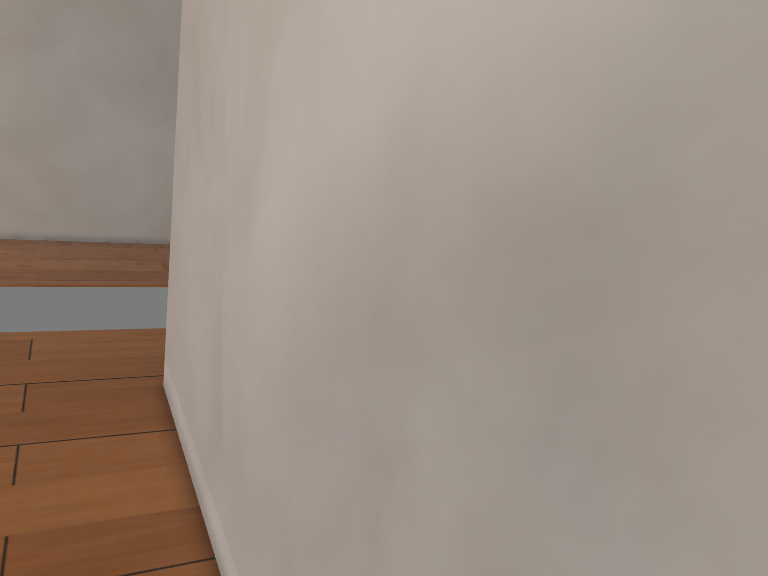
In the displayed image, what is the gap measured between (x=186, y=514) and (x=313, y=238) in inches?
28.44

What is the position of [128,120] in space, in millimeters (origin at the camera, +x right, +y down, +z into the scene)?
(-1100, -721, 2671)

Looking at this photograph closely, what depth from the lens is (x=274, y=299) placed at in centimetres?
72.4

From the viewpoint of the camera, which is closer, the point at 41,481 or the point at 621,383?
the point at 621,383

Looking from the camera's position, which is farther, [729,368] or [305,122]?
[305,122]

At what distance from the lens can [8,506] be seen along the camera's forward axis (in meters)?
1.056

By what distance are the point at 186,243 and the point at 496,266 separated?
40.13 inches

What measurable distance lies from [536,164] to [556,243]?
4.4cm

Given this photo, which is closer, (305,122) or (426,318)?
(426,318)

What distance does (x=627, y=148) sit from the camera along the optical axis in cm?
26.9

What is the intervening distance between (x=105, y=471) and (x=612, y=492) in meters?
1.139

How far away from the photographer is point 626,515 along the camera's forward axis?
0.882 ft

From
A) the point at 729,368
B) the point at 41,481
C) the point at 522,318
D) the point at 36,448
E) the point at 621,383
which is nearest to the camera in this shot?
the point at 729,368

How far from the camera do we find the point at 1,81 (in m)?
2.435

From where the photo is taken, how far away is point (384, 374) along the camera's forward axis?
474 millimetres

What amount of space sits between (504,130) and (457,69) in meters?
0.067

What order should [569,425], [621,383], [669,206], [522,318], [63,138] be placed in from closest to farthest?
[669,206]
[621,383]
[569,425]
[522,318]
[63,138]

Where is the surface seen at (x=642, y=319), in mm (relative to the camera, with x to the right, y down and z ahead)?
(109, 13, 262)

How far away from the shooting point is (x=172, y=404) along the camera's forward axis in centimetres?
141.6

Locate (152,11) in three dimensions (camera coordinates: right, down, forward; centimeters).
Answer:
(-96.5, -115.2, 258.7)

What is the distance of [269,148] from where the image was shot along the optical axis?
2.438ft

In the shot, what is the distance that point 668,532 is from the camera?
0.821 ft

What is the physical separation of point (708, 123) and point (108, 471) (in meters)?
1.225
